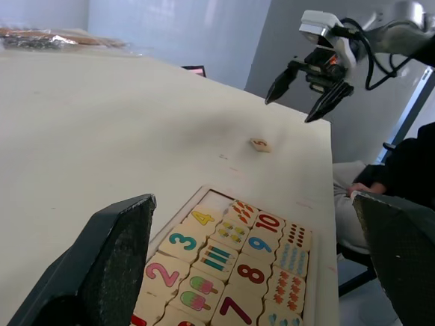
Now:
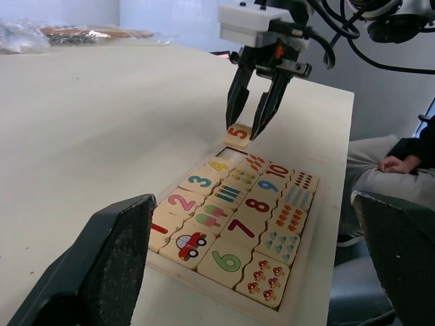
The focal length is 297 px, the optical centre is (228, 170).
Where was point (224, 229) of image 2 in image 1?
[215, 313]
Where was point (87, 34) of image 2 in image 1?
[51, 39]
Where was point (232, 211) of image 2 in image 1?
[222, 284]
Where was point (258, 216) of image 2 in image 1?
[253, 290]
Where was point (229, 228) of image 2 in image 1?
[222, 311]
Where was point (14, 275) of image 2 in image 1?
out of view
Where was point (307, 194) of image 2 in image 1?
[302, 255]
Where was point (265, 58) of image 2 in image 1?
moved
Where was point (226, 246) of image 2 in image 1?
out of view
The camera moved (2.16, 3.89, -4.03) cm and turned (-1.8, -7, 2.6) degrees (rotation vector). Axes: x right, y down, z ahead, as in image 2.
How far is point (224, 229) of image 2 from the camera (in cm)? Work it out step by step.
Same point in image 1: (215, 313)
Lens distortion: small
Without the rotation = (215, 313) rotated by (1.8, 7, -2.6) degrees = (257, 302)
Disparity in y = 302 - 229 = 73 px
Pixels from centre = 302 - 170 = 132 px
Depth = (focal length * move down - pixels from centre * move ahead) / disparity = (297 * 3.89 - 132 * (-4.03)) / 73 = (1155.33 - (-531.96)) / 73 = 1687.29 / 73 = 23.1 cm
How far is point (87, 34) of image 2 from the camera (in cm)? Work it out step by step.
Same point in image 1: (51, 39)
Lens distortion: small
Without the rotation = (51, 39) rotated by (1.8, 7, -2.6) degrees = (90, 43)
Disparity in y = 43 - 34 = 9 px, too small to triangulate
Depth by eye ≈ 68.8 cm
